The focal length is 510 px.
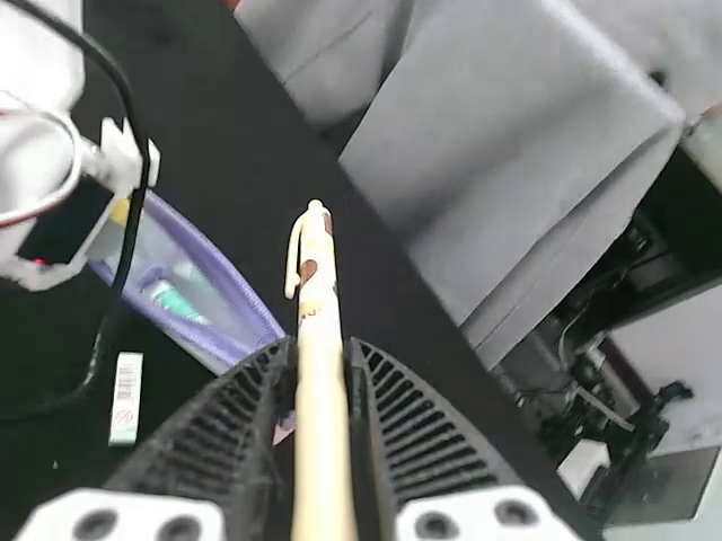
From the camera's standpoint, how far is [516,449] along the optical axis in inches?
19.65

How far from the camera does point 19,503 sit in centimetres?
30.5

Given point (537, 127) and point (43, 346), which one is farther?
point (537, 127)

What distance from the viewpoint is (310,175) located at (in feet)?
1.78

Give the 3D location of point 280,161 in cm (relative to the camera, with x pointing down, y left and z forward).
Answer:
(-10.9, 7.8, 53.1)

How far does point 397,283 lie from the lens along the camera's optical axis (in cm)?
52.8

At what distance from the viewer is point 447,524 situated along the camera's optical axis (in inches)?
2.94

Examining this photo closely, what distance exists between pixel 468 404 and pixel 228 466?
441 mm

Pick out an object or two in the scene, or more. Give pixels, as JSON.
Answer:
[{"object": "pouch", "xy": [186, 295]}]

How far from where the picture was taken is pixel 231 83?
548 millimetres

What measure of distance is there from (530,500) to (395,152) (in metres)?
0.53

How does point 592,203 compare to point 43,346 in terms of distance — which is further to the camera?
point 592,203

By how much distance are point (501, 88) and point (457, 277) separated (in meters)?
0.22

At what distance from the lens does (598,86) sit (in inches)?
18.27

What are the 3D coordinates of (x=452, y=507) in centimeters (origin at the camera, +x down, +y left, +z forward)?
(3.6, -1.4, 7.6)

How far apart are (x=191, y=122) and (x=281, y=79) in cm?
15.9

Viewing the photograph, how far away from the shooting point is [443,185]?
575 millimetres

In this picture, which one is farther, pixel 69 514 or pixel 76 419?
pixel 76 419
